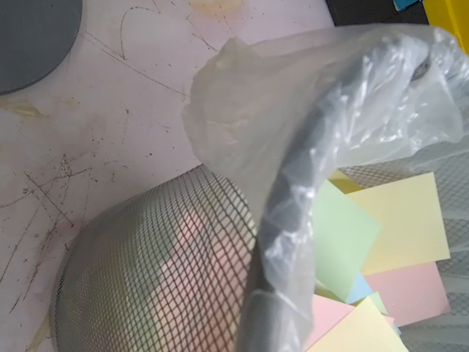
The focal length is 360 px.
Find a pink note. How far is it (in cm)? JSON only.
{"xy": [410, 288], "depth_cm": 22.9}
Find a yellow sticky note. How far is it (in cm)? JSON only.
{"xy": [402, 204], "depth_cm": 21.3}
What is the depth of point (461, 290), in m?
0.22
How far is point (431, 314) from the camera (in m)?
0.23
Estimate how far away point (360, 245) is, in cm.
20.5
